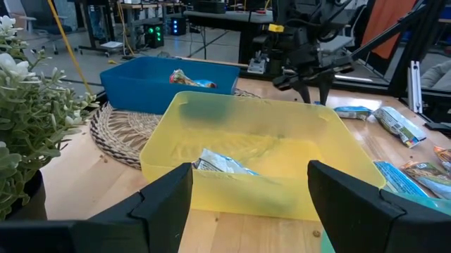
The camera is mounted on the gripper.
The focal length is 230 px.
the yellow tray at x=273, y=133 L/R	Right
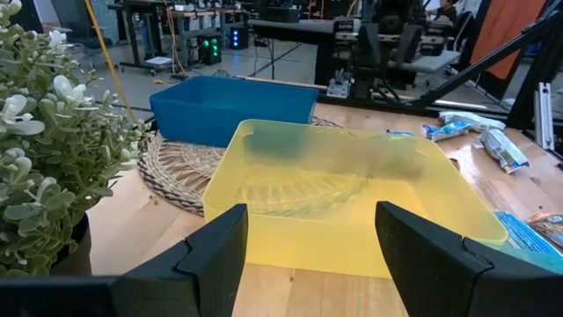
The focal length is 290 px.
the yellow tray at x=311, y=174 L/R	Right
